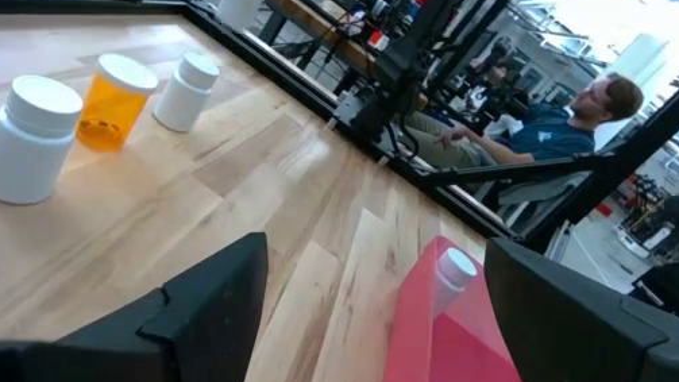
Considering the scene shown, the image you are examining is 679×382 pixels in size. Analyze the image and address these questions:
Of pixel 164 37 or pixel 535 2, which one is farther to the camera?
pixel 535 2

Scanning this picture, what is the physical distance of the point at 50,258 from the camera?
0.252 metres

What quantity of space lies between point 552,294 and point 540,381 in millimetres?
19

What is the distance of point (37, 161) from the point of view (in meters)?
0.252

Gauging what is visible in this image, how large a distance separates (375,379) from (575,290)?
286 mm

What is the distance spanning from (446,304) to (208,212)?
0.798 feet

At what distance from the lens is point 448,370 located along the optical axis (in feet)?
1.310

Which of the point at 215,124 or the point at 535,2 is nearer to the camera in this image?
the point at 215,124

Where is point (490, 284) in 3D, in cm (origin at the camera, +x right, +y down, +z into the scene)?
(3.6, 2.2, 10.4)

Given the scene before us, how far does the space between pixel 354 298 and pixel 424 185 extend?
40.7 centimetres

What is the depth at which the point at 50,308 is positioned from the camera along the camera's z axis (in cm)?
23.0

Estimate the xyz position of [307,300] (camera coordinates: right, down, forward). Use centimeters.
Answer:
(-2.6, 8.9, 35.9)

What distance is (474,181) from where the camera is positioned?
757 millimetres

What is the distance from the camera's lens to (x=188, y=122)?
43.9 centimetres

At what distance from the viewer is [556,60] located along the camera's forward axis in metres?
4.407

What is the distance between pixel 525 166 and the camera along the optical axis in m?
0.736

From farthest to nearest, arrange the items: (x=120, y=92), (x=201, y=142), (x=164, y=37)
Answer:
1. (x=164, y=37)
2. (x=201, y=142)
3. (x=120, y=92)
